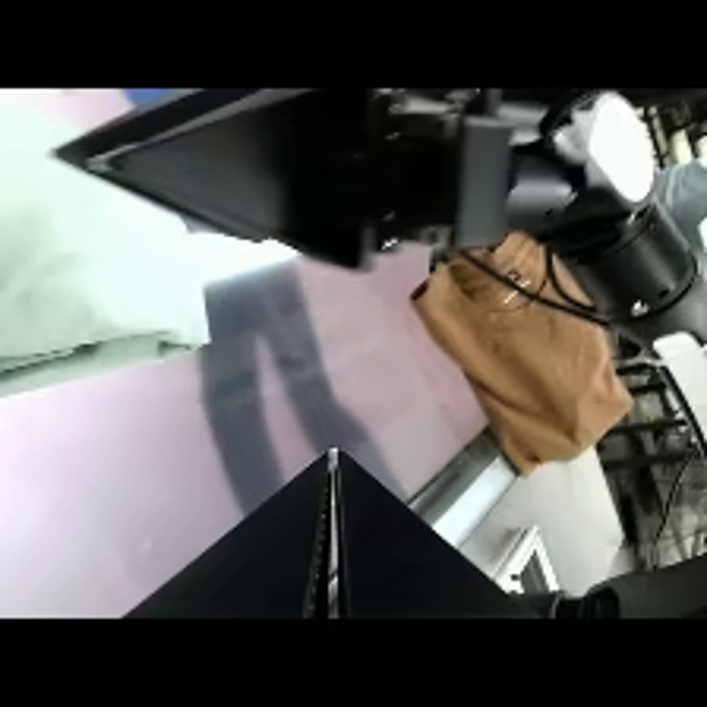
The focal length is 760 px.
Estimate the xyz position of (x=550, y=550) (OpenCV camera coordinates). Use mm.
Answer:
(285, 239, 976)

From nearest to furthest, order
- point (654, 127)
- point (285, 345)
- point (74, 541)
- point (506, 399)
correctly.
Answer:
point (74, 541) < point (285, 345) < point (506, 399) < point (654, 127)

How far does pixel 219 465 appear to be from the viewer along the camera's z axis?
0.54 m

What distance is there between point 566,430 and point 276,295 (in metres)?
0.46

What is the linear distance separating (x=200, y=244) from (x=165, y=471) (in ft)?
0.59

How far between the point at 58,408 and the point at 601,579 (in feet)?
2.99

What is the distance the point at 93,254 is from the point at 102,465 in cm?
13.1

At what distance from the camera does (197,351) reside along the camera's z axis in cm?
54.6

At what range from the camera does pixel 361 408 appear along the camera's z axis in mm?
701

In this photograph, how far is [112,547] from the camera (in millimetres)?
452

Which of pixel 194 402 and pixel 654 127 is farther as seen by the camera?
pixel 654 127

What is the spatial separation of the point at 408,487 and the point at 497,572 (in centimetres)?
17.3

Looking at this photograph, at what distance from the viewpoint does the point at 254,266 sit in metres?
0.62

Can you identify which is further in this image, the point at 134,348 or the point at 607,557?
the point at 607,557

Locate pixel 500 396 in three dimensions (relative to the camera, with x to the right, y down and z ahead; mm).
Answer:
(201, 36, 892)

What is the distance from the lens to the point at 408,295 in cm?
81.9

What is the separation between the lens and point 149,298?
507 mm

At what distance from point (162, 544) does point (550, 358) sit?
56.2 centimetres

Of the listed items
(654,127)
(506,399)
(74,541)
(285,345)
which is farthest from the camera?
(654,127)

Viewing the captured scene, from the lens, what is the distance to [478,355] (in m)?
0.86

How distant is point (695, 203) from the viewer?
1964 millimetres

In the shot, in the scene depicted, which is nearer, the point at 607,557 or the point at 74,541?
the point at 74,541

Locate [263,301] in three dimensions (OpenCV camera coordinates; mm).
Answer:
(-54, -53, 620)
